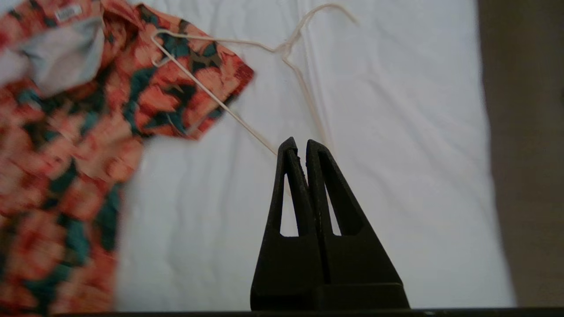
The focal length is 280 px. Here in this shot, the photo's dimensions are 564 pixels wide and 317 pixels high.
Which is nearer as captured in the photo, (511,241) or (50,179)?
(511,241)

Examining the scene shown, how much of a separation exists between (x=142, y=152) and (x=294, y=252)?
39.7 cm

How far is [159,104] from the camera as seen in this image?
405 mm

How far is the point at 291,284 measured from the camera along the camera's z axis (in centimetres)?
6.8

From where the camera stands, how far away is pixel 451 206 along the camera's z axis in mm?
316

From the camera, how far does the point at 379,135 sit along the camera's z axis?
347mm

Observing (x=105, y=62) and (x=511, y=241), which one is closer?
(x=511, y=241)

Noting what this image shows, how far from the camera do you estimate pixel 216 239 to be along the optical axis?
0.361m

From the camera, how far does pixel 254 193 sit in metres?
0.365

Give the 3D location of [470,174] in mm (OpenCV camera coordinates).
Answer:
(212, 17, 320)

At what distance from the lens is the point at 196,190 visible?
382 mm

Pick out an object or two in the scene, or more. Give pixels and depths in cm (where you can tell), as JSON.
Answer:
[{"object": "hanger", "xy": [240, 42]}, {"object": "shirt", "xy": [79, 123], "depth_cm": 45.3}]

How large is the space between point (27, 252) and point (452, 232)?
1.811 ft

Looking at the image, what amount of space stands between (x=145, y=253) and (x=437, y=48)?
464 mm

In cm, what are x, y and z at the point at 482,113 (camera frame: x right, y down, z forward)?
(23.4, -5.4, 33.1)

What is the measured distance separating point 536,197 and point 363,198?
183mm

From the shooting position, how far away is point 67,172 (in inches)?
16.21
